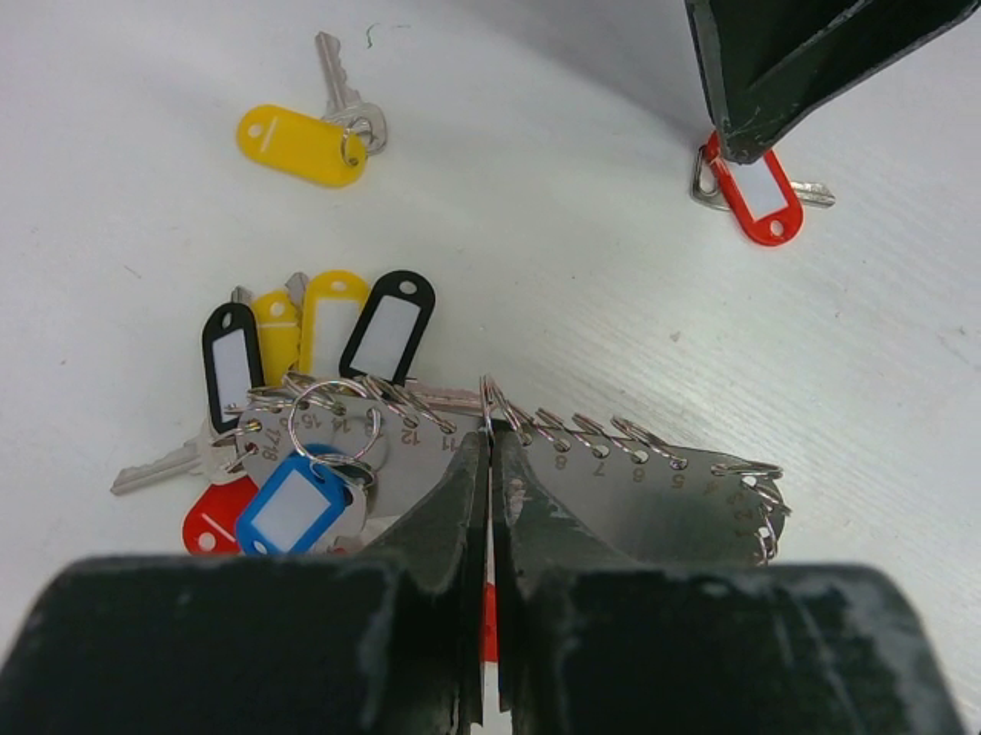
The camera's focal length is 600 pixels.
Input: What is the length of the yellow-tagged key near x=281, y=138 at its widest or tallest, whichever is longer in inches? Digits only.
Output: 1.9
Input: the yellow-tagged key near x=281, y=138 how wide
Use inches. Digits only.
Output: 0.8
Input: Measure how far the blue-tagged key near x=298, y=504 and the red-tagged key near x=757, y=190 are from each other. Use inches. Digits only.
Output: 7.4
